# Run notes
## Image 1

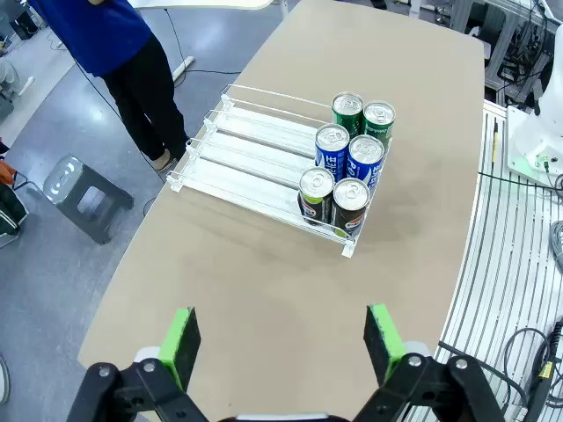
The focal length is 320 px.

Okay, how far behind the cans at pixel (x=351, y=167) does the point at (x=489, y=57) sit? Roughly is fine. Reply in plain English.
The range offset of the point at (x=489, y=57) beyond the cans at pixel (x=351, y=167) is 40 in.

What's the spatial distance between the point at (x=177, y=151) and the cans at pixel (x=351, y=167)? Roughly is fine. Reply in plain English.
Taking depth into account, the point at (x=177, y=151) and the cans at pixel (x=351, y=167) are 50 in apart.

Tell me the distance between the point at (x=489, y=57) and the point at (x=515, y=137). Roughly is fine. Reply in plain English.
A string stretched from the point at (x=489, y=57) to the point at (x=515, y=137) would measure 49 in.

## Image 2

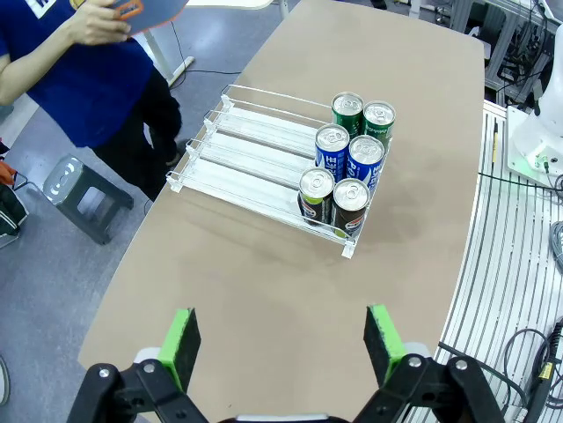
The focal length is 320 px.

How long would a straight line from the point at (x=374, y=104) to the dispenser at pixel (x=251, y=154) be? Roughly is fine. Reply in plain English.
The estimated distance from the dispenser at pixel (x=251, y=154) to the point at (x=374, y=104) is 10 in.

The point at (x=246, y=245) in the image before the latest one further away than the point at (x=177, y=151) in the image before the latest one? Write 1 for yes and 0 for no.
0

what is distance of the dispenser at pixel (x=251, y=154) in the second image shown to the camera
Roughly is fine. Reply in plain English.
The estimated depth of the dispenser at pixel (x=251, y=154) in the second image shown from the camera is 25 in.

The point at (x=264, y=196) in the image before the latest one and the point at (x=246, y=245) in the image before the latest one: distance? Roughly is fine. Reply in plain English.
The real-world distance between the point at (x=264, y=196) in the image before the latest one and the point at (x=246, y=245) in the image before the latest one is approximately 4 in.

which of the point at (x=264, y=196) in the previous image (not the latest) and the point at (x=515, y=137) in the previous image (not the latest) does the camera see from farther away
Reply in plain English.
For the point at (x=264, y=196) in the previous image (not the latest) versus the point at (x=515, y=137) in the previous image (not the latest), the deeper object is the point at (x=515, y=137) in the previous image (not the latest).

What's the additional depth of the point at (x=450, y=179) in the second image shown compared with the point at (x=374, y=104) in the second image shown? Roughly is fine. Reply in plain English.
From the camera, the point at (x=450, y=179) in the second image shown is more distant than the point at (x=374, y=104) in the second image shown by 3 in.

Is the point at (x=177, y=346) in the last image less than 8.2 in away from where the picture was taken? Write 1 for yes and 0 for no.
1

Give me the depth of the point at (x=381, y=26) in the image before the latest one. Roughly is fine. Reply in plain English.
The distance between the lens and the point at (x=381, y=26) in the image before the latest one is 30 in.

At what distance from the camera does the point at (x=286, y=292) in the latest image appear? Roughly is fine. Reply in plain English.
The z-distance from the camera to the point at (x=286, y=292) in the latest image is 20 in.

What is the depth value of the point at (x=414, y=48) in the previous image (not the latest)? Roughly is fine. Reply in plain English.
The camera's distance to the point at (x=414, y=48) in the previous image (not the latest) comes out to 28 in.

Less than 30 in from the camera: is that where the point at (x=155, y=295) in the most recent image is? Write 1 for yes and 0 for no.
1

